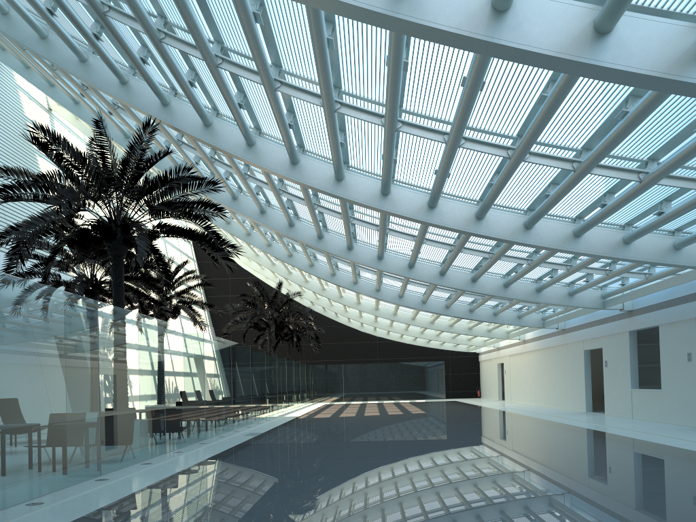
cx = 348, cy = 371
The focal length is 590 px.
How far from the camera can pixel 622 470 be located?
838cm

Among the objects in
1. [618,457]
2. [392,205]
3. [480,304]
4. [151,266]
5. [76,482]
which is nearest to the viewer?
[76,482]

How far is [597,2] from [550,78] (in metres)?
1.46

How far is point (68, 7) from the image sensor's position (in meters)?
9.58

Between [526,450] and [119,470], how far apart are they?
23.3 feet

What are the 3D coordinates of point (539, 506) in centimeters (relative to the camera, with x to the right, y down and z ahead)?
(199, 140, 617)

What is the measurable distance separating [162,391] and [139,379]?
1.14m

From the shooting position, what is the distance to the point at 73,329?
323 inches

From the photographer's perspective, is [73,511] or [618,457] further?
[618,457]

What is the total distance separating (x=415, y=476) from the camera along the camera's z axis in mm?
8356

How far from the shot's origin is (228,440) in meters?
14.5

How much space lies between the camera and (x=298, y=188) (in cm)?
1490

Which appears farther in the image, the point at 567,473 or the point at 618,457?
the point at 618,457

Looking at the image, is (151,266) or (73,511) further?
(151,266)

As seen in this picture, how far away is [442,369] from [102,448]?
110 ft

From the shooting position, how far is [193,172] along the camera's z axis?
37.2ft

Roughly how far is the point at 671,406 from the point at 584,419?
286 cm

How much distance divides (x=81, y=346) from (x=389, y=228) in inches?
337

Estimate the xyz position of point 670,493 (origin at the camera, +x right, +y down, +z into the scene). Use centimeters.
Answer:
(362, 137, 665)

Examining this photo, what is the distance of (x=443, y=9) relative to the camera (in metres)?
5.50

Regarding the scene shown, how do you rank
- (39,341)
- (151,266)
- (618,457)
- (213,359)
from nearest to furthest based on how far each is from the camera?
(39,341)
(618,457)
(213,359)
(151,266)

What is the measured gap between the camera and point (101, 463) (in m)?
8.95

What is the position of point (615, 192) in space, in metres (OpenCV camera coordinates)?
(4.51, -3.02, 9.99)
